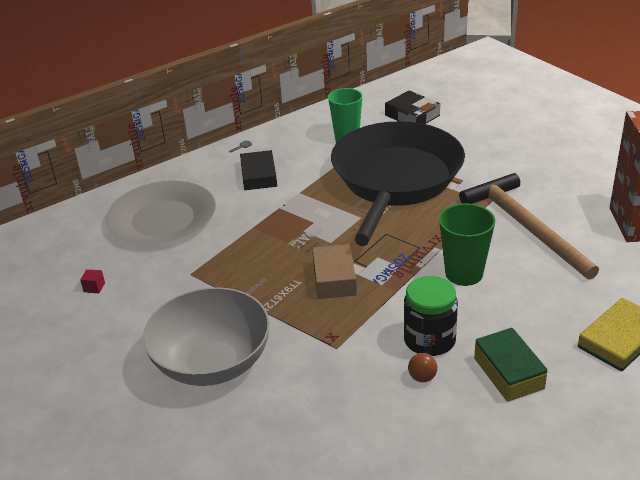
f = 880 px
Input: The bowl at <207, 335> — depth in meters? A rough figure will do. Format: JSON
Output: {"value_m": 1.3}
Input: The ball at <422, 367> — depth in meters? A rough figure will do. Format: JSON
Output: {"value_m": 1.2}
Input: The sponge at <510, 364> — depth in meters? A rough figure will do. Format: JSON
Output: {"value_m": 1.2}
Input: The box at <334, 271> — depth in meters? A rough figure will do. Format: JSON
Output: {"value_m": 1.4}
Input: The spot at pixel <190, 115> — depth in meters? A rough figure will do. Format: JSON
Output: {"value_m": 1.8}
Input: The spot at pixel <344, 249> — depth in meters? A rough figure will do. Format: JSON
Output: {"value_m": 1.4}
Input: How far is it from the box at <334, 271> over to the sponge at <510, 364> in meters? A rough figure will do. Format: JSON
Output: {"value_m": 0.3}
